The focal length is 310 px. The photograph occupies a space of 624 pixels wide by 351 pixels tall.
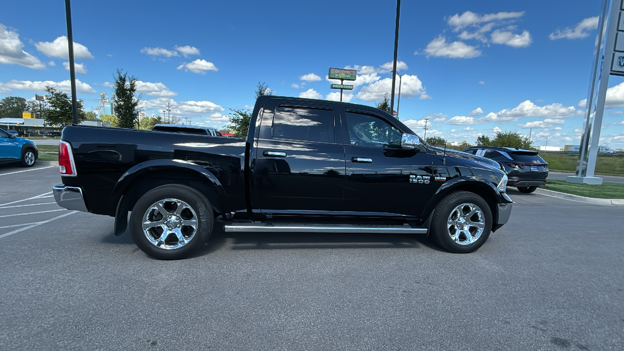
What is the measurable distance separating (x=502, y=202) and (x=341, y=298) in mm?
2729

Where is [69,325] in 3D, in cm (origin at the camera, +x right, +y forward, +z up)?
(-183, 234, -113)

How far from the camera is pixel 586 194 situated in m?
10.6

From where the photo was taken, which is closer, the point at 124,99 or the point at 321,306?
the point at 321,306

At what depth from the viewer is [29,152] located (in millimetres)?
11891

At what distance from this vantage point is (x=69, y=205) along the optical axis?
11.6 ft

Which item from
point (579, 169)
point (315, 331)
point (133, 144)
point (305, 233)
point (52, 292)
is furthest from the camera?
point (579, 169)

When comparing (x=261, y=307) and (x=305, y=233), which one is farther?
(x=305, y=233)

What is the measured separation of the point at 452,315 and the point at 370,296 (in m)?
0.71

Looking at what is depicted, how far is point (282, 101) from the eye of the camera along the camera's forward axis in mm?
4039

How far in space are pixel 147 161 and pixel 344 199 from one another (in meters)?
2.34

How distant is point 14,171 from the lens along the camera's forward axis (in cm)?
1104

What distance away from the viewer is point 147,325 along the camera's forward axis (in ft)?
7.75

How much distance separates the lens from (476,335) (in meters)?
2.38

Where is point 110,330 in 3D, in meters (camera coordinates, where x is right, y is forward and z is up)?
(-1.49, 2.30, -1.15)

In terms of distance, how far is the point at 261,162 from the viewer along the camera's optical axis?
3676mm

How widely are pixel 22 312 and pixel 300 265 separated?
2.44m

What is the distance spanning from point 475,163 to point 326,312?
2.91 m

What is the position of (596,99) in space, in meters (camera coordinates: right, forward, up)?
(12.71, 13.84, 3.40)

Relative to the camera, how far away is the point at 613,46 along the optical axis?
13.5 meters

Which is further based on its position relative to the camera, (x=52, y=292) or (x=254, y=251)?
(x=254, y=251)

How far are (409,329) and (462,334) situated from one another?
398 millimetres

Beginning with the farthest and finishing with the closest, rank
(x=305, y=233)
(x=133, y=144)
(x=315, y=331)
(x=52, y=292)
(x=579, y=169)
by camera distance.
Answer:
(x=579, y=169), (x=305, y=233), (x=133, y=144), (x=52, y=292), (x=315, y=331)
